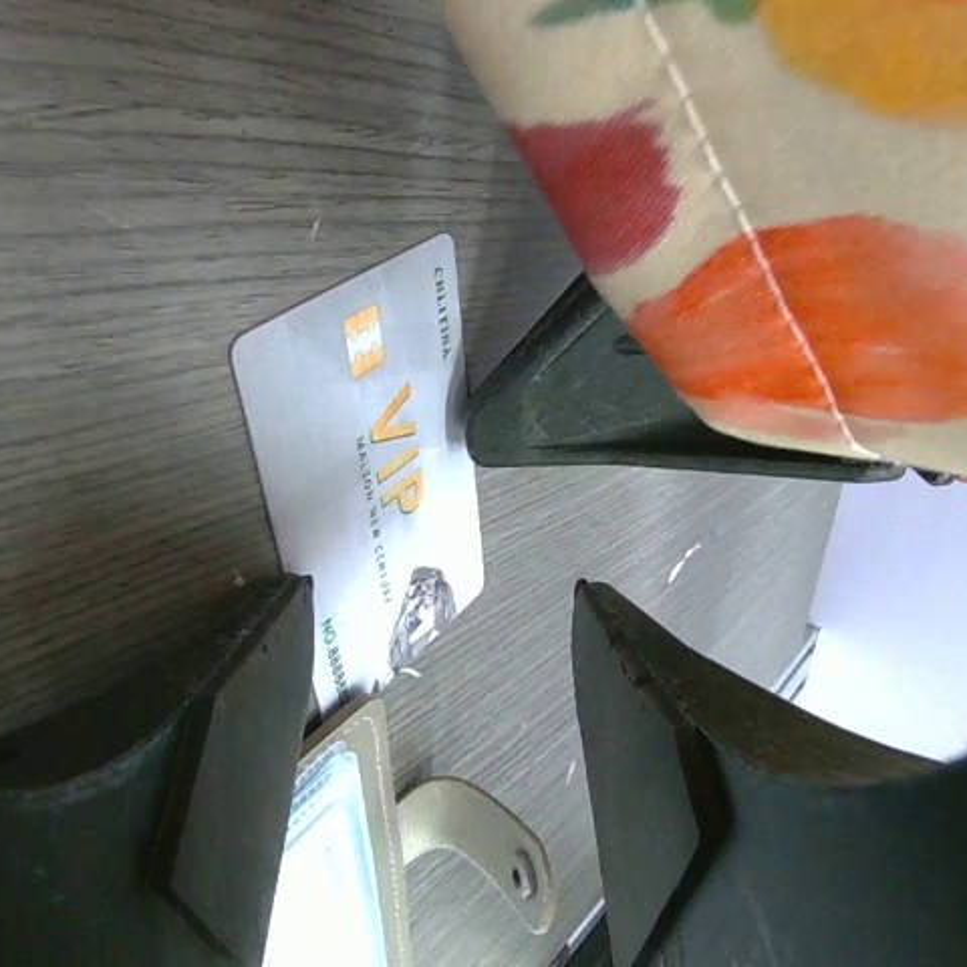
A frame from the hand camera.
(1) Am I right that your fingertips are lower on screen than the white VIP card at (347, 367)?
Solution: Yes.
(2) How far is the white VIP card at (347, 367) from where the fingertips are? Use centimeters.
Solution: The white VIP card at (347, 367) is 4.1 cm away.
